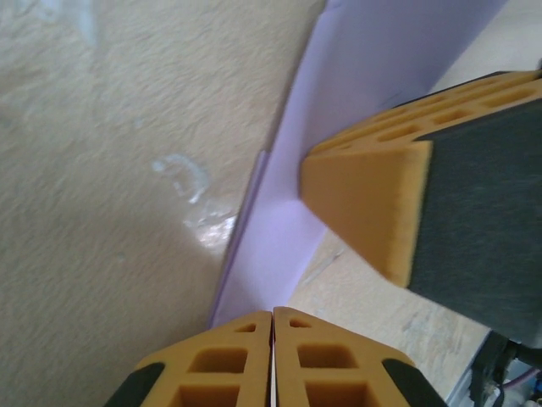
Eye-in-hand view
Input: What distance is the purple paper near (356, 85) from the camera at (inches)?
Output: about 4.3 inches
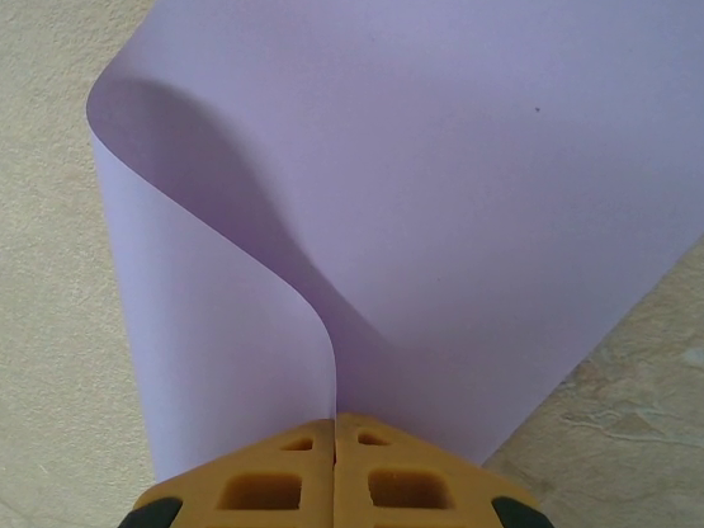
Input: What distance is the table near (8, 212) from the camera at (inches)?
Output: about 4.4 inches
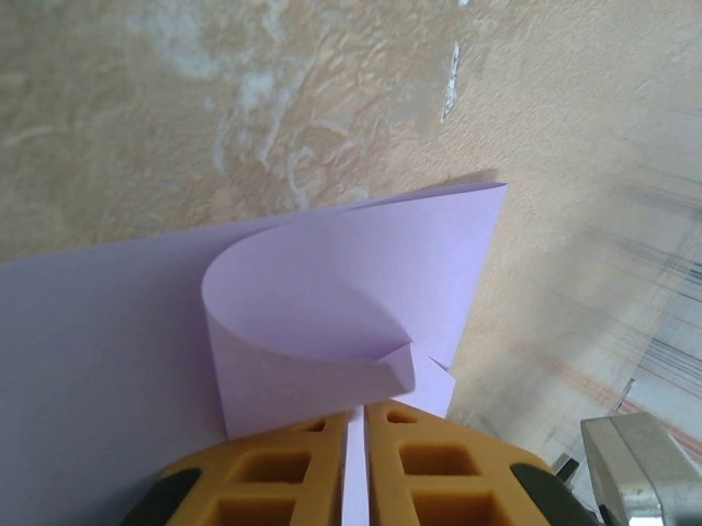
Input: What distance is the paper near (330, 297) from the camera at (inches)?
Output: about 3.1 inches
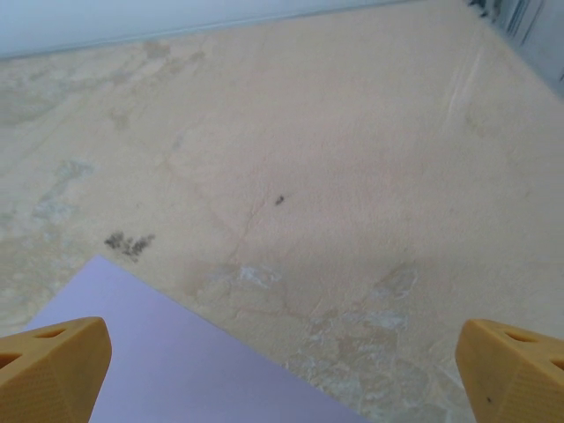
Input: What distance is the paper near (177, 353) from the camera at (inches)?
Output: about 6.8 inches
